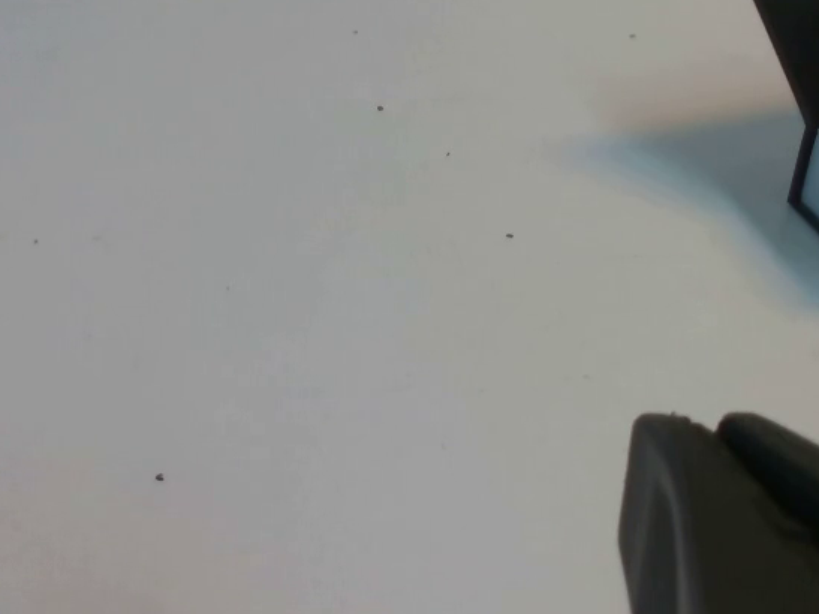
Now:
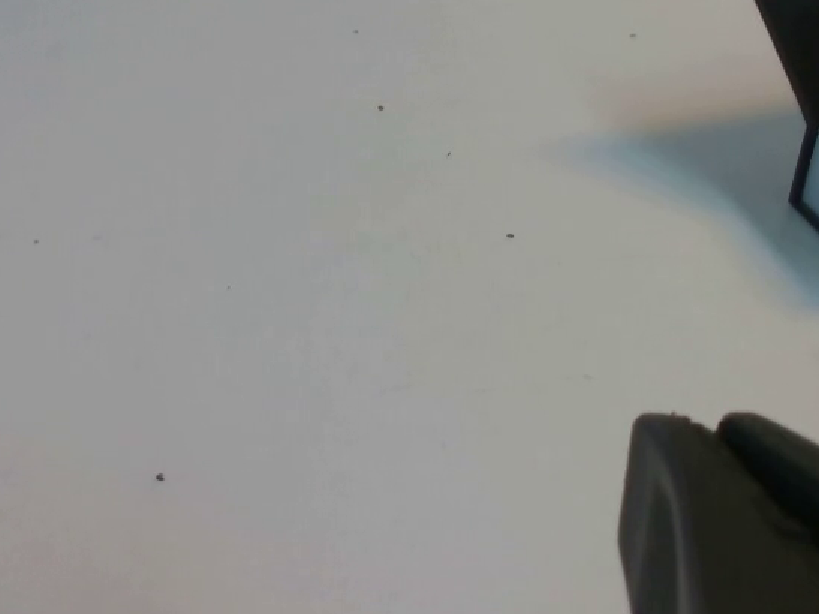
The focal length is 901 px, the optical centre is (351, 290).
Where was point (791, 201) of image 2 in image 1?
[790, 201]
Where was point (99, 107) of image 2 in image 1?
[97, 107]
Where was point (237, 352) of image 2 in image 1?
[236, 353]
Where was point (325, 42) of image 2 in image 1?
[324, 43]
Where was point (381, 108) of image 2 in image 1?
[380, 108]
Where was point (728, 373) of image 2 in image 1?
[728, 374]
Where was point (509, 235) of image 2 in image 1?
[508, 235]
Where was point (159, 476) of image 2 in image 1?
[158, 477]
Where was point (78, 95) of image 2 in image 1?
[76, 95]
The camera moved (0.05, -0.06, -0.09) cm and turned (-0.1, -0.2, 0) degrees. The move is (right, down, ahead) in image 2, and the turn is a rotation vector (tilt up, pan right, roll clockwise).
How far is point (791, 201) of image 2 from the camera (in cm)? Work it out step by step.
In image 1: (790, 201)
Lens distortion: small
Without the rotation = (790, 201) rotated by (0.1, 0.2, 0) degrees = (794, 199)
Disparity in x = 794 - 791 = 3 px, too small to triangulate
Estimated depth: about 35.8 cm
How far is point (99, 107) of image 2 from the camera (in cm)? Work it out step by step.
In image 1: (97, 107)
Lens distortion: small
Without the rotation = (97, 107) rotated by (0.1, 0.2, 0) degrees = (100, 106)
Disparity in x = 100 - 99 = 1 px, too small to triangulate
Estimated depth: about 49.9 cm
